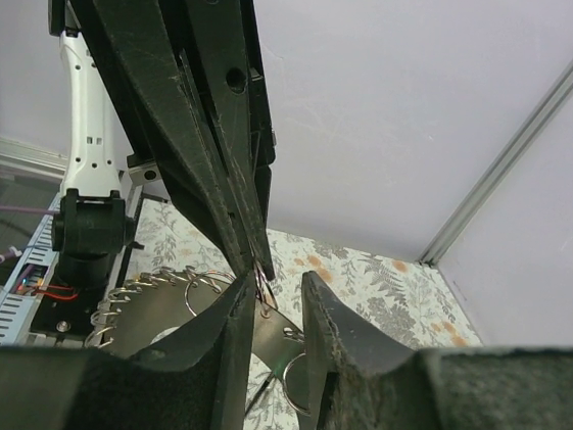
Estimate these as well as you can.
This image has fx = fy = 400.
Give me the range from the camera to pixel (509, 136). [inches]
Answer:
34.1
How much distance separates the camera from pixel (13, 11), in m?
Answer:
0.610
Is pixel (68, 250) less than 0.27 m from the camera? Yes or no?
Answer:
no
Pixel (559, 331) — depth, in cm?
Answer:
70.3
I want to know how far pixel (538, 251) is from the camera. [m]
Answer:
0.778
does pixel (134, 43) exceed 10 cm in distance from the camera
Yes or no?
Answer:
yes
